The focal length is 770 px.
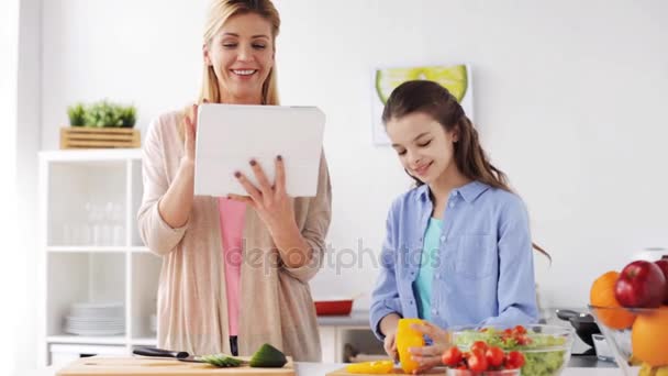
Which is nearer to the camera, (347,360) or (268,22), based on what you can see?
(268,22)

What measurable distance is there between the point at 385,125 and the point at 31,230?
9.13 ft

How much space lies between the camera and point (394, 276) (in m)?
1.85

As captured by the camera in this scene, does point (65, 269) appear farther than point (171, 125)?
Yes

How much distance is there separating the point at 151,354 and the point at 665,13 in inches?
117

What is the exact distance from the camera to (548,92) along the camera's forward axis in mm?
3678

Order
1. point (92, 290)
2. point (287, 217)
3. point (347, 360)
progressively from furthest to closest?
point (92, 290) → point (347, 360) → point (287, 217)

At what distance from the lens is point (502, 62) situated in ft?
12.2

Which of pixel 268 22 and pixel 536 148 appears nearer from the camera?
pixel 268 22

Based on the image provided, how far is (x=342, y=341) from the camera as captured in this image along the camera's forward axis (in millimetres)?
3330

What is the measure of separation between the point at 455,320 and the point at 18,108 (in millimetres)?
3045

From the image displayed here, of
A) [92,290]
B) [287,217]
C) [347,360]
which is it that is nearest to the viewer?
[287,217]

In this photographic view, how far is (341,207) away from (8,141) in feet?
5.71

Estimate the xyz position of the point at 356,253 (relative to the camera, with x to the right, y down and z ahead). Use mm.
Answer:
(111, 321, 3795)

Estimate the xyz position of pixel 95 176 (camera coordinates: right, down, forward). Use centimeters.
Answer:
(-124, -6, 400)

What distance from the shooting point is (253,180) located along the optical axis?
1675mm

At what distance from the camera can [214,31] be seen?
1.80m

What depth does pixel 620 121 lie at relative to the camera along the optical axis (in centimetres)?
362

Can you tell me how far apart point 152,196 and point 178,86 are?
2.29 metres

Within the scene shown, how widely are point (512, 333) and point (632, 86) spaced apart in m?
2.74

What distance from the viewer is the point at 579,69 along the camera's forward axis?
3.66m

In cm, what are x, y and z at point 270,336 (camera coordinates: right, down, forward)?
(-15, 34, 177)

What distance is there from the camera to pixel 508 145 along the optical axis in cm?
370
